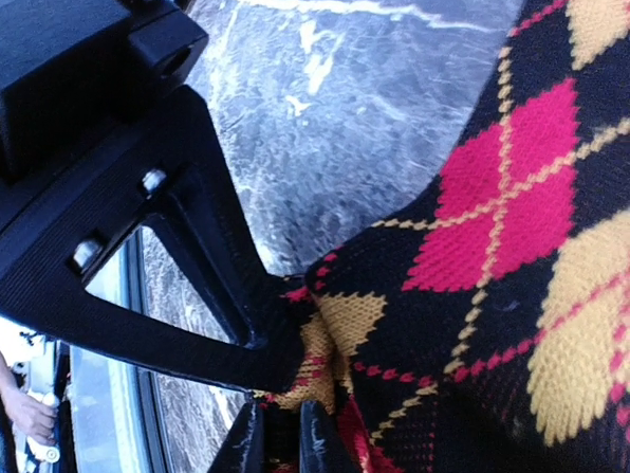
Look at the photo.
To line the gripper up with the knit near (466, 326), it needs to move 3.5cm to the right.
